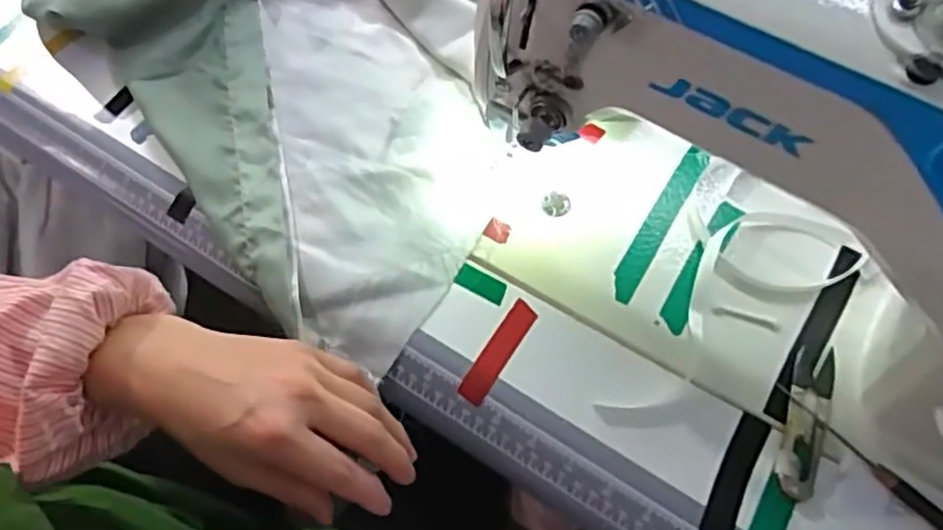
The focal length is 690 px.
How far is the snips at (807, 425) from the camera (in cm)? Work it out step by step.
Endpoints: (827, 346), (797, 504)
True size ≈ 9.7 cm
Apparent size = √((827 - 797)² + (504 - 346)²) = 161 px
Depth = focal length · true size / apparent size = 690 · 9.7 / 161 = 41.6 cm
